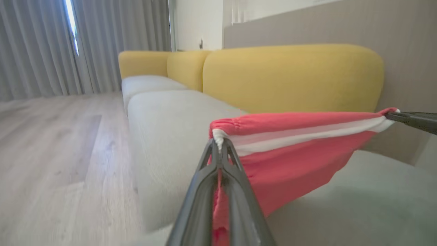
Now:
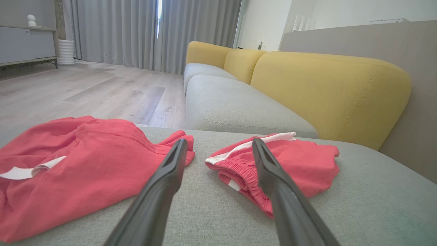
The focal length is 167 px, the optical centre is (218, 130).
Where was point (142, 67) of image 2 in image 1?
[67, 93]
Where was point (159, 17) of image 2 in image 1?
[73, 30]
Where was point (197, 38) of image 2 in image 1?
[128, 45]
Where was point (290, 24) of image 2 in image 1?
[228, 17]
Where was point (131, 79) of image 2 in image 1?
[54, 114]
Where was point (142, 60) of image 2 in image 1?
[66, 85]
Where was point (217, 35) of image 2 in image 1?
[150, 39]
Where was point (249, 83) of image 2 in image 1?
[201, 90]
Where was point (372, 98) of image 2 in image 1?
[355, 92]
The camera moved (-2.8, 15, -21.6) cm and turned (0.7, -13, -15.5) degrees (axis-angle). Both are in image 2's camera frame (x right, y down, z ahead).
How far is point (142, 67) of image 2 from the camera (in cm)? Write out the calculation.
In image 1: (67, 93)
Lens distortion: too large to triangulate
Estimated depth: about 323.6 cm
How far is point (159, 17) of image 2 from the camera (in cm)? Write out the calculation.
In image 1: (73, 30)
Lens distortion: too large to triangulate
Estimated depth: about 294.7 cm
